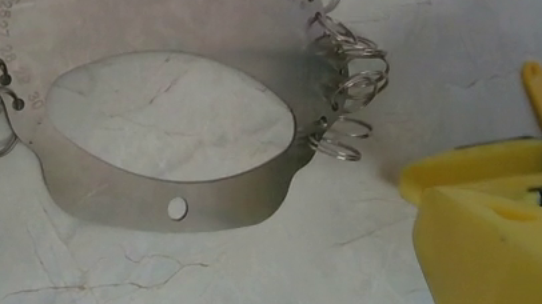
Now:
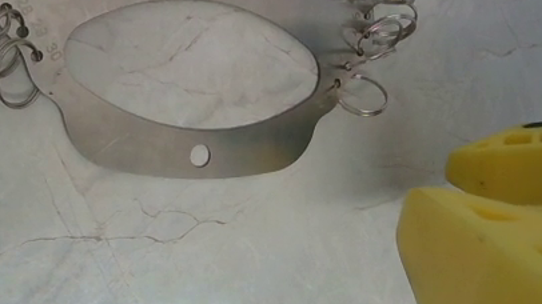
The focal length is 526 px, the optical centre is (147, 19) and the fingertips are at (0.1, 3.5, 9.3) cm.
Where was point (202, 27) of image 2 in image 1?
[181, 69]
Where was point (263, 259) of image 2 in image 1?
[246, 302]
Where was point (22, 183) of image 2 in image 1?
[3, 234]
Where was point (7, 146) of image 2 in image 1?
out of view
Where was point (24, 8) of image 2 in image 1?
[8, 56]
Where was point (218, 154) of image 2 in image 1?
[195, 206]
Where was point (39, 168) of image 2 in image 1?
[21, 217]
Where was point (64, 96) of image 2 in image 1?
[44, 145]
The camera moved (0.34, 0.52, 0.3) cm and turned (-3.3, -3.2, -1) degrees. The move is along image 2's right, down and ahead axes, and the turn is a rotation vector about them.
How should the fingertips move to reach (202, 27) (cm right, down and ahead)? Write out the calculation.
In image 1: (181, 69)
Lens distortion: small
Without the rotation = (181, 69) rotated by (3.3, 3.2, 1) degrees = (210, 40)
Parallax in y = 40 - 27 = 13 px
Pixels from centre = 40 - 19 = 21 px
Depth = (focal length * move down - pixels from centre * move ahead) / parallax = (526 * 0.52 - 21 * 0.3) / 13 = (273.52 - 6.3) / 13 = 267.22 / 13 = 20.6 cm
Right of the camera = (x - centre x) * depth / focal length = (202 - 147) * 20.6 / 526 = 2.2 cm
Down from the camera = (y - centre y) * depth / focal length = (27 - 19) * 20.6 / 526 = 0.3 cm
From the fingertips = (right, down, depth) - fingertips = (2.2, 0.3, 20.6) - (0.1, 3.5, 9.3) = (2.1, -3.2, 11.3) cm
Between the fingers? no
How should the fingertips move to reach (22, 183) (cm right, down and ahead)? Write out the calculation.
In image 1: (3, 234)
Lens distortion: small
Without the rotation = (3, 234) rotated by (3.3, 3.2, 1) degrees = (33, 195)
Parallax in y = 195 - 183 = 12 px
Pixels from centre = 195 - 19 = 176 px
Depth = (focal length * move down - pixels from centre * move ahead) / parallax = (526 * 0.52 - 176 * 0.3) / 12 = (273.52 - 52.8) / 12 = 220.72 / 12 = 18.4 cm
Right of the camera = (x - centre x) * depth / focal length = (22 - 147) * 18.4 / 526 = -4.4 cm
Down from the camera = (y - centre y) * depth / focal length = (183 - 19) * 18.4 / 526 = 5.7 cm
From the fingertips = (right, down, depth) - fingertips = (-4.4, 5.7, 18.4) - (0.1, 3.5, 9.3) = (-4.5, 2.2, 9.1) cm
Between the fingers? no
